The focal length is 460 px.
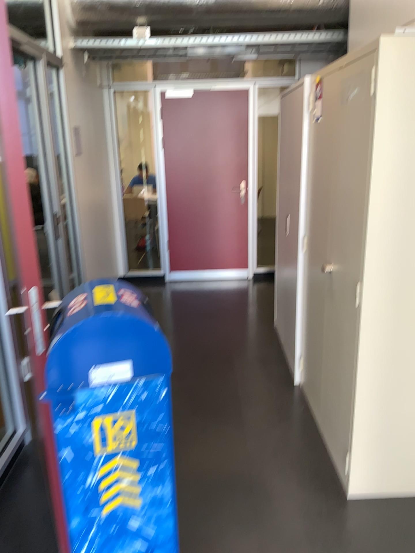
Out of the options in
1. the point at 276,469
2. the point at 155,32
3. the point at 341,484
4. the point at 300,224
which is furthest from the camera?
the point at 155,32

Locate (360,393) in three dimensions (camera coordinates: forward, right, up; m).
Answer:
(1.92, 0.64, -0.51)

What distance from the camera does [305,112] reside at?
8.26 feet

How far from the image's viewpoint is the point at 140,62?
414 centimetres

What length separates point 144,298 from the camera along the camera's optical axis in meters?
4.83

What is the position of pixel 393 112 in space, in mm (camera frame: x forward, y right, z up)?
(1593, 646, 547)

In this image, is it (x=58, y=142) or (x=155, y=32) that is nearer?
(x=58, y=142)

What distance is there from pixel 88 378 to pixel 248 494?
1169mm

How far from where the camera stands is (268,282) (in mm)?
4027

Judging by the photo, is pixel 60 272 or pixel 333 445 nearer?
pixel 333 445

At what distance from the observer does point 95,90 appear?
4160mm

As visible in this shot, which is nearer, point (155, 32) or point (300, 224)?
point (300, 224)

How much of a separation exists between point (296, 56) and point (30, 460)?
3.50 meters

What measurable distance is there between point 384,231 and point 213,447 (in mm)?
1471

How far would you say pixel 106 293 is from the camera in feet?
5.01

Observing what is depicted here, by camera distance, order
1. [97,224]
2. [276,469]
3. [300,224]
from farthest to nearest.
[97,224]
[300,224]
[276,469]

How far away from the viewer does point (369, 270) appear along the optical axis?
1.77m

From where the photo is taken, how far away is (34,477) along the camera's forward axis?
7.41ft

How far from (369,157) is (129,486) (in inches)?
55.9

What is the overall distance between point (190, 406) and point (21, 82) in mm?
2254

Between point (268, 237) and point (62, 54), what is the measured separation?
7.68ft

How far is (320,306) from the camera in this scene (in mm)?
2438

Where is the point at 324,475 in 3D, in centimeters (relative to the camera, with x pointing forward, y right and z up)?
(225, 58, -100)
